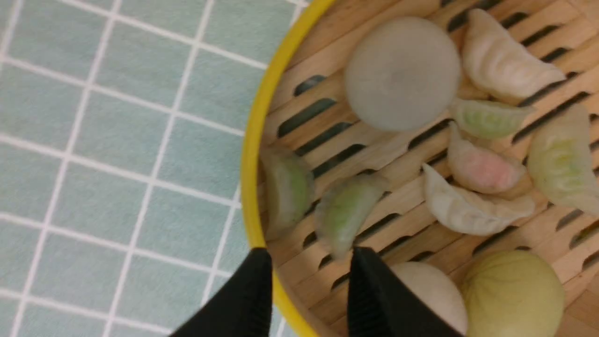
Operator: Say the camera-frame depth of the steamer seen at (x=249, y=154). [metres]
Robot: around 0.191 m
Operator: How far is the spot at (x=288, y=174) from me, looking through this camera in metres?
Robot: around 0.208 m
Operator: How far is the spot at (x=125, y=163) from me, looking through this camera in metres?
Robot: around 0.226 m
